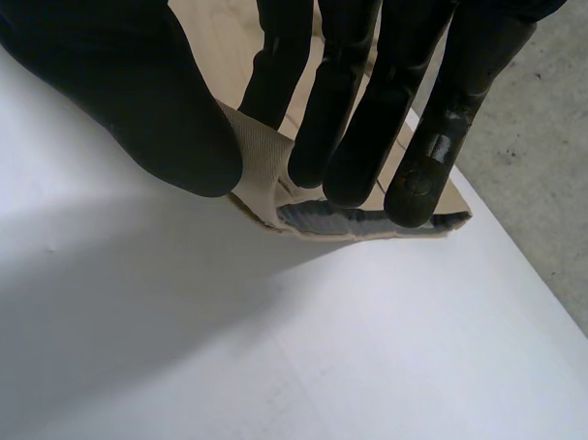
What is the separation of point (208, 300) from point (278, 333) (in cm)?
4.2

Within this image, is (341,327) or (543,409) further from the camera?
(543,409)

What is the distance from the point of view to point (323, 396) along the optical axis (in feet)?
0.645

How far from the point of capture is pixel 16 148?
165 mm

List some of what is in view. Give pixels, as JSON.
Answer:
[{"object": "cloth", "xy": [261, 172]}]

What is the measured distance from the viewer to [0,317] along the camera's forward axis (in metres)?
0.130

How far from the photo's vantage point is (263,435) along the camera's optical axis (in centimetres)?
16.4

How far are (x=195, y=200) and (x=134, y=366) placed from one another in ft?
0.313

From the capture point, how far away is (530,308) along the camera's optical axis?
49.1 centimetres

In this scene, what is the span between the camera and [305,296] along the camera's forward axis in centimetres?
23.0

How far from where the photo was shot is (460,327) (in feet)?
1.095

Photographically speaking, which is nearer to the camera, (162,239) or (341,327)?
(162,239)

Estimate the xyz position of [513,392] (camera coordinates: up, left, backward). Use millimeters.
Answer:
(-152, -193, -335)

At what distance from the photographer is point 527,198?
1.948 ft

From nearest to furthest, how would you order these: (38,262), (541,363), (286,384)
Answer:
(38,262)
(286,384)
(541,363)

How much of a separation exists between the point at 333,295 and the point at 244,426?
10.4 cm

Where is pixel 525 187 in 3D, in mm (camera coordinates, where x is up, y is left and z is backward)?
(51, -361, -592)

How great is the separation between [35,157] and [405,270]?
273mm
